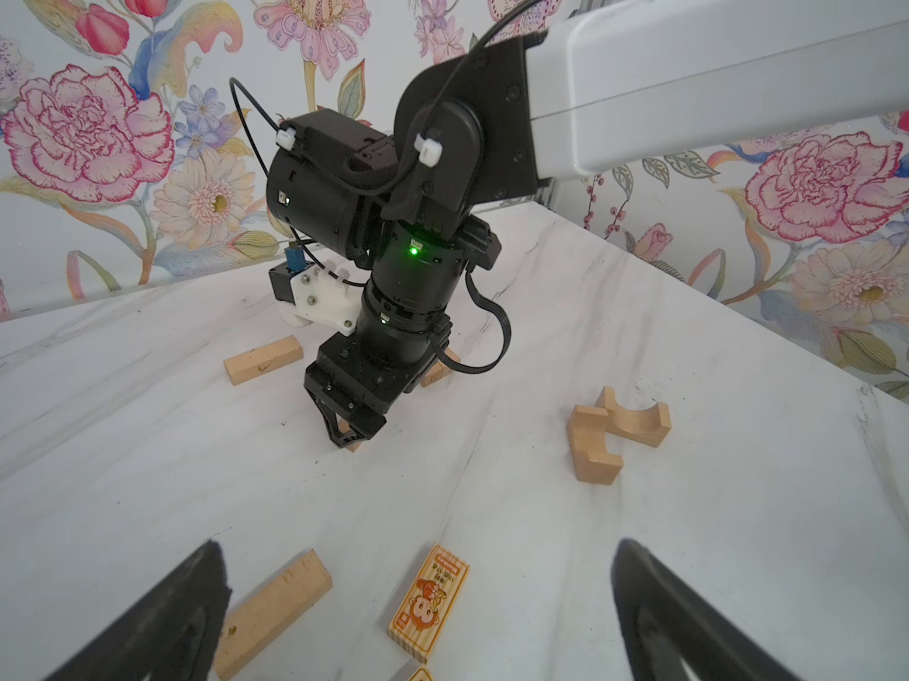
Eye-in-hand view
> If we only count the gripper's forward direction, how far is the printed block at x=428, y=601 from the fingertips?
0.097m
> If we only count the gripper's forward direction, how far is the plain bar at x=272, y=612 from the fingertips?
0.089m
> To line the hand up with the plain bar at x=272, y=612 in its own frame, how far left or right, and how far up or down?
Left 0.091m; down 0.166m
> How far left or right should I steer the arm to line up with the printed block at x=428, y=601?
Right 0.007m
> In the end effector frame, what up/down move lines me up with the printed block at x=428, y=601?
Down 0.170m
